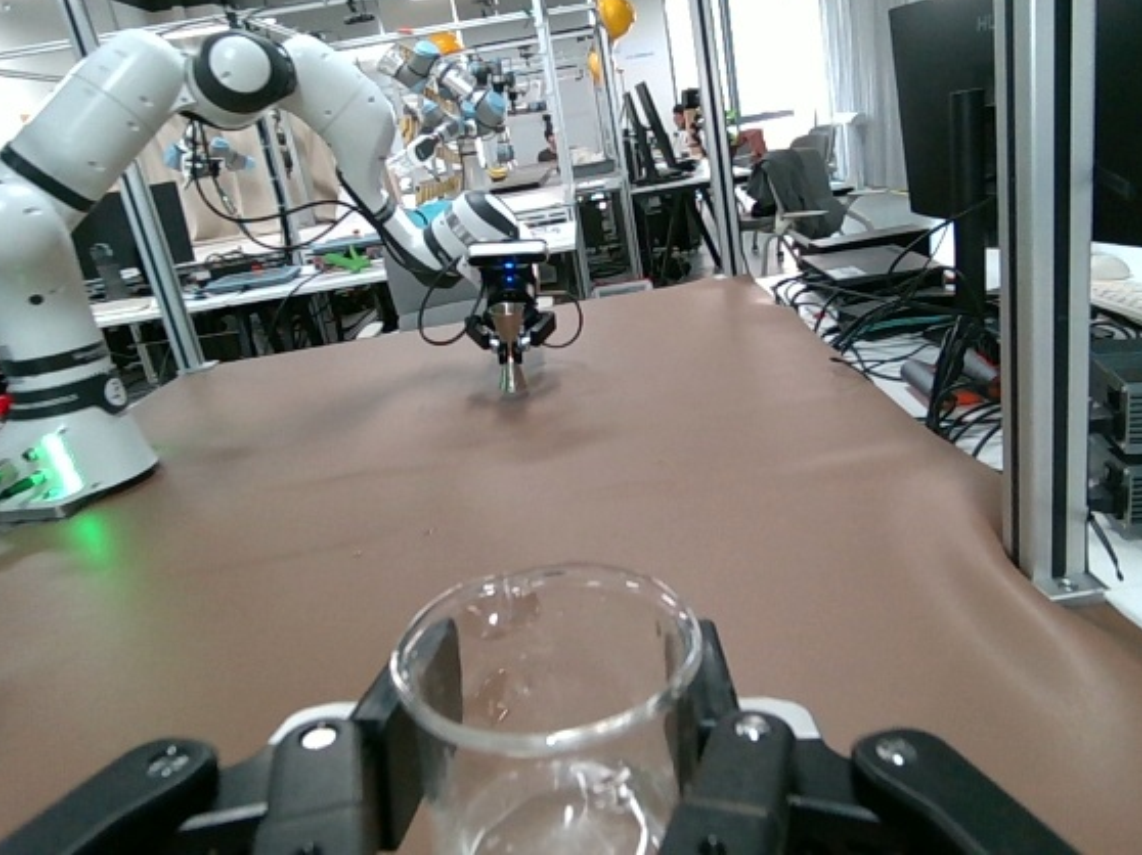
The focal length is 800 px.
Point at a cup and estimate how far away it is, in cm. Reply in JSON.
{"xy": [492, 702], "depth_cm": 15.2}
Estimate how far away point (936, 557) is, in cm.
59.3
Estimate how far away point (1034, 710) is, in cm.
43.9
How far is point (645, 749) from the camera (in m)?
0.121
